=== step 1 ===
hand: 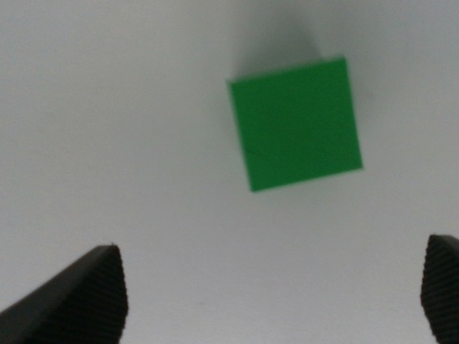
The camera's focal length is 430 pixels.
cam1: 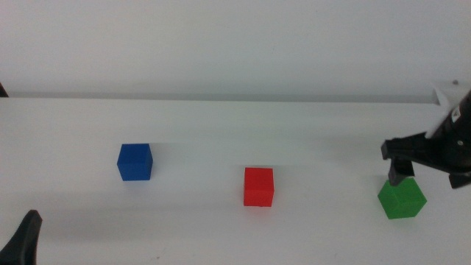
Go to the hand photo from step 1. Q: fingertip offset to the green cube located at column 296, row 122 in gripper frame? right: 0.009m / up: 0.031m / forward: 0.070m
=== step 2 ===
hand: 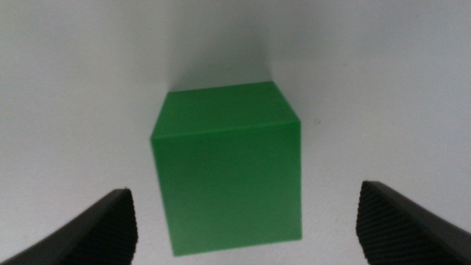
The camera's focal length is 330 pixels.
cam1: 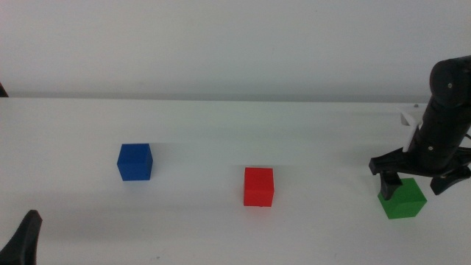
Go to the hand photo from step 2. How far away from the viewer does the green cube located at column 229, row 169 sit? 0.105m
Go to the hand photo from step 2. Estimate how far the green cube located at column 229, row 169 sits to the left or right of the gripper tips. left: 0.008m
